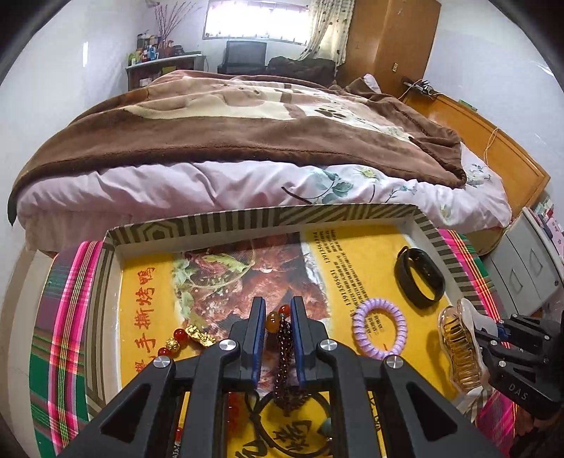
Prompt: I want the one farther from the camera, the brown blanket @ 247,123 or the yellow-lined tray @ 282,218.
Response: brown blanket

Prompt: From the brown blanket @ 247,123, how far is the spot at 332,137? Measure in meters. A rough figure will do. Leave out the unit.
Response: 0.24

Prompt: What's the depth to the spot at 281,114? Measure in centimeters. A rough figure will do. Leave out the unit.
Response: 60

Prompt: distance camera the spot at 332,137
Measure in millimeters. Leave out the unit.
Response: 551

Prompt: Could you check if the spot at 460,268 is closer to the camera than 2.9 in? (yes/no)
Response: no

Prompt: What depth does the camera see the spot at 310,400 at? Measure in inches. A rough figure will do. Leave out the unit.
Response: 4

